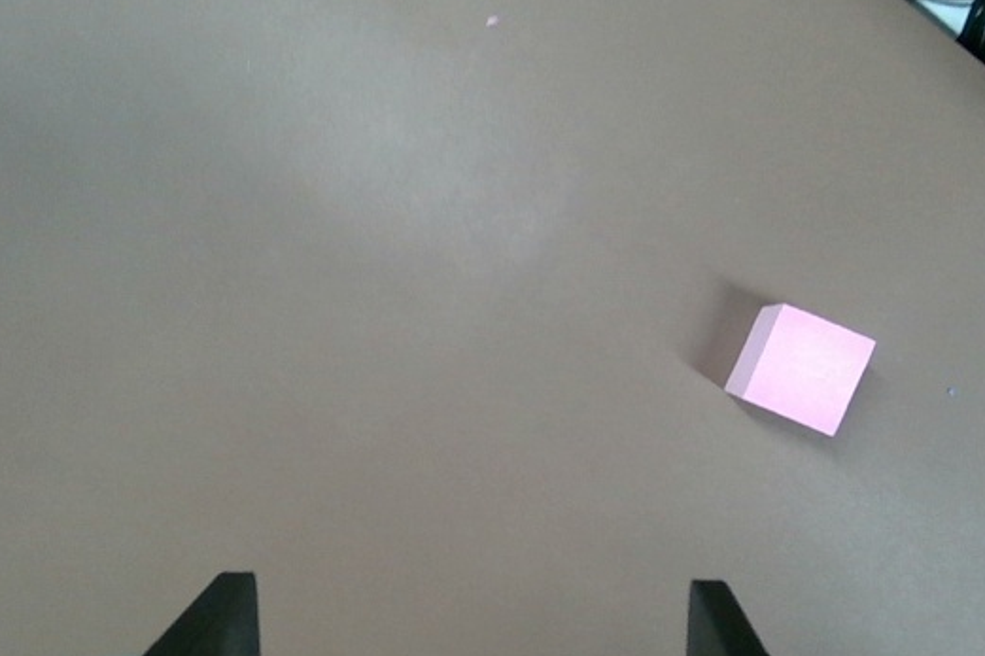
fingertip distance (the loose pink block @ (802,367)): 331 millimeters
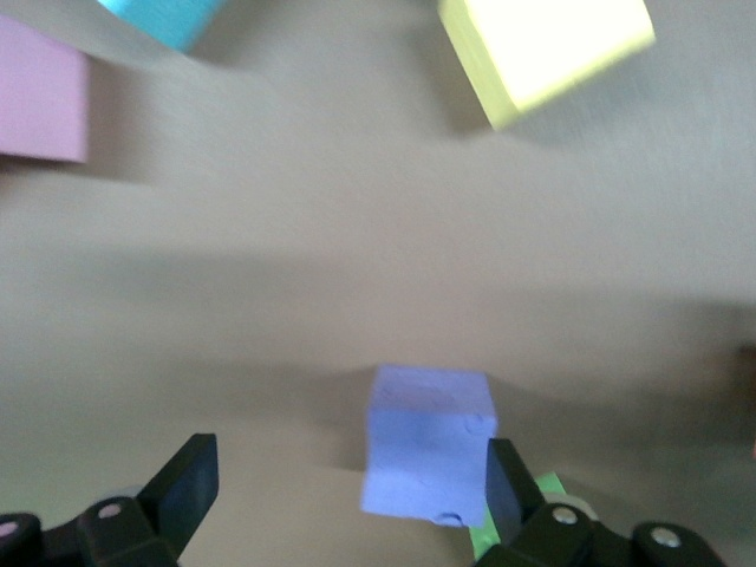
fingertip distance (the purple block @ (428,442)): 58 millimeters
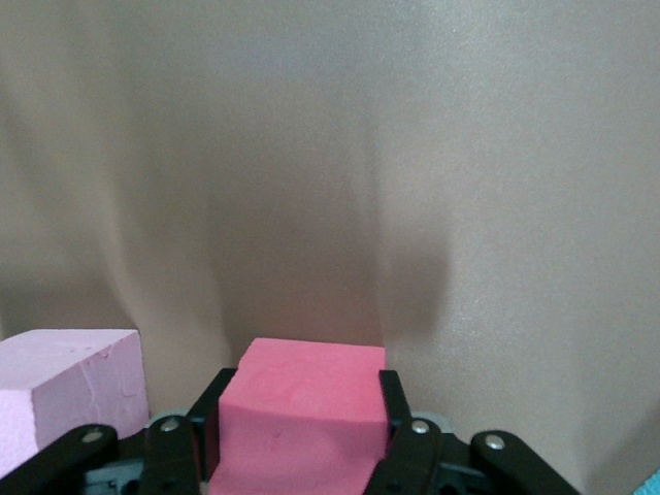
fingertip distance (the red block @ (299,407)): 38 millimeters
